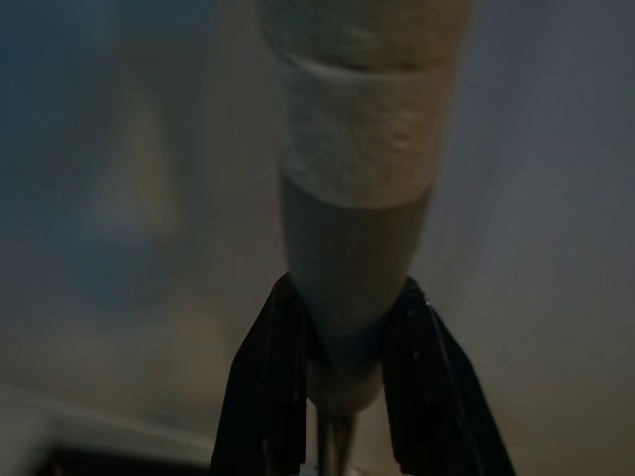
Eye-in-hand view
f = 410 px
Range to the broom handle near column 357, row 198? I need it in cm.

Somewhere near 6.2 cm.

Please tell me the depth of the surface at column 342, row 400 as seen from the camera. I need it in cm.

Roughly 9.5 cm.

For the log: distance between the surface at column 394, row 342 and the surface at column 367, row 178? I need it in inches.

It's about 1.3 in.

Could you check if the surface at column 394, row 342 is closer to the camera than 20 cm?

yes

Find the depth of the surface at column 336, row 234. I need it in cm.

It's roughly 6.6 cm from the lens.

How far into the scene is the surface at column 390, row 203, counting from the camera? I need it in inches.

Roughly 2.7 in.

